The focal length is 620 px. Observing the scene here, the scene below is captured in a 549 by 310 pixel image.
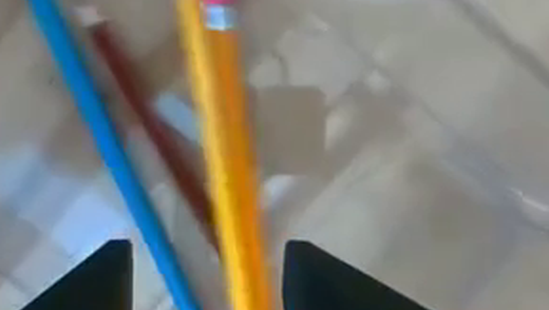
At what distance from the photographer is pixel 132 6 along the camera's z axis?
0.213 metres

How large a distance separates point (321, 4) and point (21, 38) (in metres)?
0.107

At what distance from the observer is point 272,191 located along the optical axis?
23.2 centimetres

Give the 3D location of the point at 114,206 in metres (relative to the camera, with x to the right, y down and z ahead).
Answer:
(-0.060, 0.019, 0.224)

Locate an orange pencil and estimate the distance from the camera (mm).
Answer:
(236,206), 220 mm

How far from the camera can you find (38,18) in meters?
0.204

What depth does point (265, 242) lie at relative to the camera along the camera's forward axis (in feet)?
0.769

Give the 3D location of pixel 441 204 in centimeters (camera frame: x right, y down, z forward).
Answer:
(6.0, 1.8, 24.3)

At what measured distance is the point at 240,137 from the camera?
0.713 ft

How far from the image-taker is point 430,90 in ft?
0.772

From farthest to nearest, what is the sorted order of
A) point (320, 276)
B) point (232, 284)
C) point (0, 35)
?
1. point (232, 284)
2. point (0, 35)
3. point (320, 276)

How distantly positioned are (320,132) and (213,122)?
0.042m

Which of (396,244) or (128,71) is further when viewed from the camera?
(396,244)

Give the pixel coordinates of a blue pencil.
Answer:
(101, 143)

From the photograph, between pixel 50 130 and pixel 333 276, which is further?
pixel 50 130

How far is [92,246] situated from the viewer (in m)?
0.225

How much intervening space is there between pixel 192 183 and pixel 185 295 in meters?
0.042

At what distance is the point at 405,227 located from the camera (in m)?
0.242

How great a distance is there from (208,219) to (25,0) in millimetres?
103
